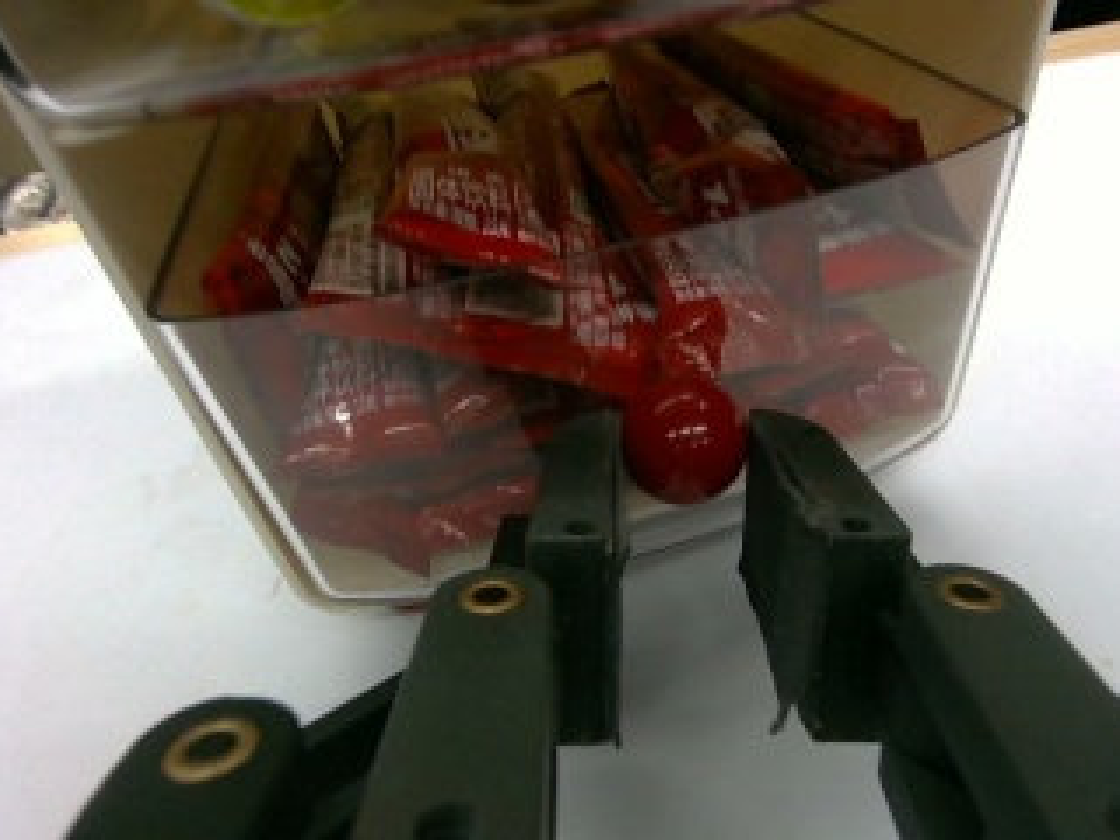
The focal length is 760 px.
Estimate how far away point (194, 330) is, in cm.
9.5
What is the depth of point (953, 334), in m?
0.13
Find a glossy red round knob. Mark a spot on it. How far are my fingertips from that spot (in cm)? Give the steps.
Where the fingertips would meet: at (692, 463), depth: about 11.2 cm
Glossy red round knob: at (680, 418), depth: about 8.8 cm
Ahead = object depth - fingertip depth = 8.8 - 11.2 = -2.4 cm
Right of the fingertips: about -0.4 cm
Down from the fingertips: about -0.7 cm
Total distance = sqrt(ahead^2 + right^2 + down^2) = sqrt((-2.4)^2 + (-0.4)^2 + (-0.7)^2) = 2.5 cm
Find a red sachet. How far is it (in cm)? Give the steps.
Location: (369, 421)
Opposite edges: (306, 406), (432, 406)
Apparent size = 432 - 306 = 126 px
Actual size: about 1.8 cm
Distance from the camera = focal length * actual size / apparent size = 760 * 1.8 / 126 = 10.9 cm
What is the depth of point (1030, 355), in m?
0.19
